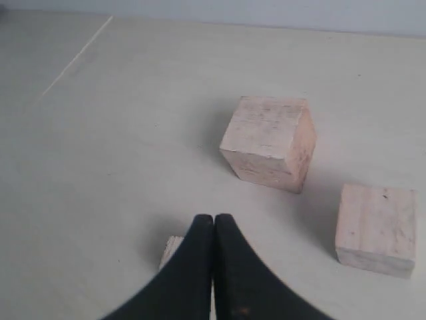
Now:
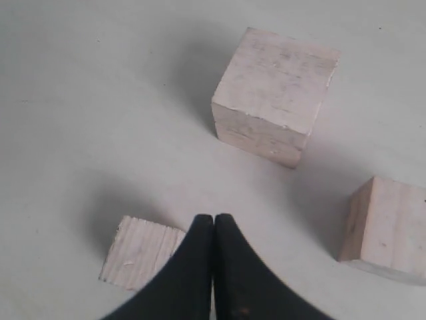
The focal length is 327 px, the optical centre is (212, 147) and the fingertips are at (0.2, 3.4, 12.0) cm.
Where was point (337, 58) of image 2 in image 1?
[302, 104]
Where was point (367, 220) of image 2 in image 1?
[338, 217]
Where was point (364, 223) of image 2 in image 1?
[339, 220]
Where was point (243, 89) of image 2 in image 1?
[240, 136]
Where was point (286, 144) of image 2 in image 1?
[278, 171]
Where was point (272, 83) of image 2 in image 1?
[259, 129]
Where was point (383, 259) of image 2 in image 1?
[352, 243]
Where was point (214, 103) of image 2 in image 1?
[221, 149]
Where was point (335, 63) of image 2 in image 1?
[300, 107]
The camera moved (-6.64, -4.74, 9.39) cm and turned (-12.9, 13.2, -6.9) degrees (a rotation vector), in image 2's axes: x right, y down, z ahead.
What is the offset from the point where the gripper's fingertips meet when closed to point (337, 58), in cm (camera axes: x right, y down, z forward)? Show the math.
In image 1: (302, 104)
Lens distortion: small
Without the rotation = (302, 104) rotated by (12.9, -13.2, 6.9) degrees = (236, 36)
Parallax in x = 236 − 337 = -101 px
Pixels from centre = 236 − 212 = 24 px
Depth = (focal length × move right − pixels from centre × move ahead) / parallax = (327 × (-6.64) − 24 × 9.39) / (-101) = (-2171.28 − 225.36) / (-101) = -2396.64 / (-101) = 23.7 cm
Right of the camera = (x − centre x) × depth / focal length = (337 − 212) × 23.7 / 327 = 9.1 cm
Down from the camera = (y − centre y) × depth / focal length = (58 − 147) × 23.7 / 327 = -6.5 cm
Offset = (right, down, depth) − fingertips = (9.1, -6.5, 23.7) − (0.2, 3.4, 12.0) = (8.9, -9.9, 11.7) cm
Between the fingers? no
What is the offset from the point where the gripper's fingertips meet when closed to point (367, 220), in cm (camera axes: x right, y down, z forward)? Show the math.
In image 1: (338, 217)
Lens distortion: small
Without the rotation = (338, 217) rotated by (12.9, -13.2, 6.9) degrees = (251, 149)
Parallax in x = 251 − 367 = -116 px
Pixels from centre = 251 − 212 = 39 px
Depth = (focal length × move right − pixels from centre × move ahead) / parallax = (327 × (-6.64) − 39 × 9.39) / (-116) = (-2171.28 − 366.21) / (-116) = -2537.49 / (-116) = 21.9 cm
Right of the camera = (x − centre x) × depth / focal length = (367 − 212) × 21.9 / 327 = 10.4 cm
Down from the camera = (y − centre y) × depth / focal length = (220 − 147) × 21.9 / 327 = 4.9 cm
Offset = (right, down, depth) − fingertips = (10.4, 4.9, 21.9) − (0.2, 3.4, 12.0) = (10.2, 1.5, 9.9) cm
Between the fingers? no
